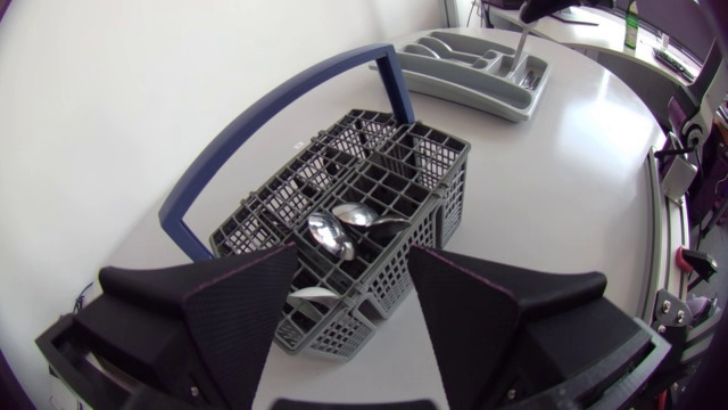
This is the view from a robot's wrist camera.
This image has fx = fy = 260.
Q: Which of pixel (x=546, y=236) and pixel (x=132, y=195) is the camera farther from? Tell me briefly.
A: pixel (x=132, y=195)
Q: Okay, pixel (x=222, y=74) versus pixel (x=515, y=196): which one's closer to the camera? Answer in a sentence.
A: Pixel (x=515, y=196) is nearer the lens.
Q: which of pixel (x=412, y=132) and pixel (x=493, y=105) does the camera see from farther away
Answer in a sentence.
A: Pixel (x=493, y=105) is the farther one.
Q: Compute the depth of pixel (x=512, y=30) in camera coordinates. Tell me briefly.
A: 0.887 m.
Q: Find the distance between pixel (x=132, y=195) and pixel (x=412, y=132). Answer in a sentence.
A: I'd say 0.681 m.
